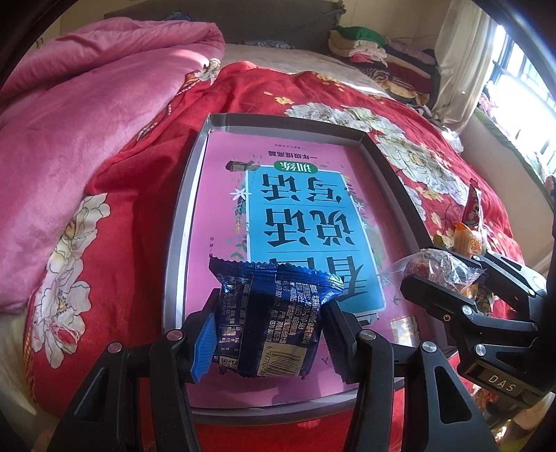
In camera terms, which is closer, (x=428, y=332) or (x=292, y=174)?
(x=428, y=332)

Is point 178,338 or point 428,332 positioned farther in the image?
point 428,332

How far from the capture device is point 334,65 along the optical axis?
2.766ft

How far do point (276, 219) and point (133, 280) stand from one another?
13.5 cm

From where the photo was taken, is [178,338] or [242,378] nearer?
[178,338]

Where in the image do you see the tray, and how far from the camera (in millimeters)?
(181,222), 153 millimeters

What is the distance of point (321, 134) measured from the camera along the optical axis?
10.62 inches

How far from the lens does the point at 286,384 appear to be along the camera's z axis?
11.9 centimetres

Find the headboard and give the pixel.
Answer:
(222, 21)

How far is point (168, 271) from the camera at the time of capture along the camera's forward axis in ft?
0.40

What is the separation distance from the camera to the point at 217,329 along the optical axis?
9.5 centimetres

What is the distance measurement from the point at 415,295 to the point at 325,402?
9.0 cm

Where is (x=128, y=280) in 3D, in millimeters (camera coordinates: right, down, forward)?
(-120, 34, 145)

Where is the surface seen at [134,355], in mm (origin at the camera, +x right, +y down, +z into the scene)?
(-56, 47, 63)

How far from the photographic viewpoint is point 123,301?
0.13m

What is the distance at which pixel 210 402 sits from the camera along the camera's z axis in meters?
0.10

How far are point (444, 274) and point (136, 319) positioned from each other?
21.7cm

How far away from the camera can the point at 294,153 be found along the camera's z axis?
0.818ft

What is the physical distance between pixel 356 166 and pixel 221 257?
0.691ft
